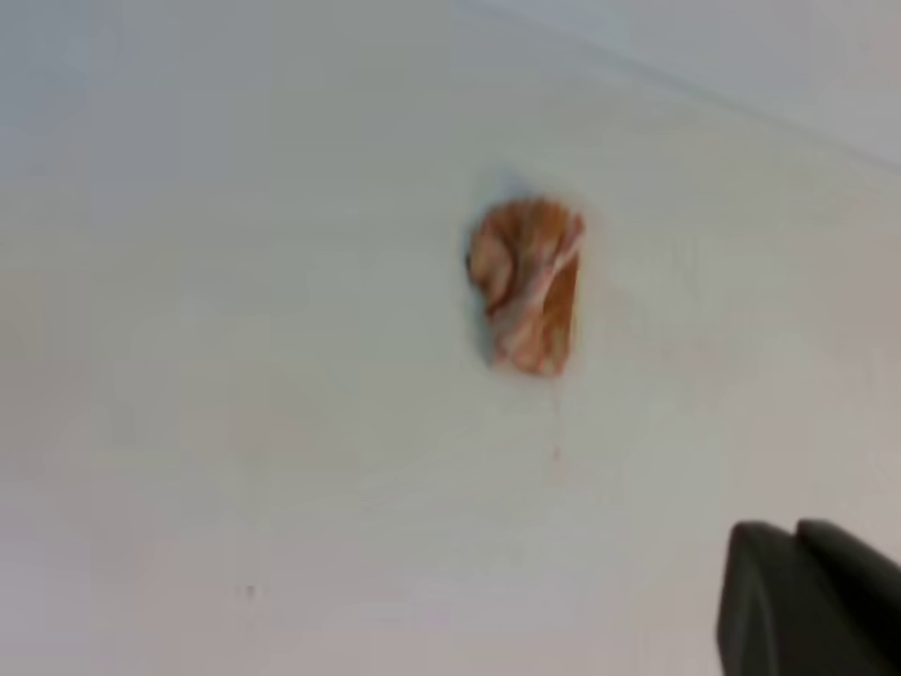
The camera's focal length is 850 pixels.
the rag near (527, 303) width across: 6 centimeters
lens-to-rag near (527, 303) distance: 48 centimeters
the rag near (527, 303) end-to-end length: 10 centimeters
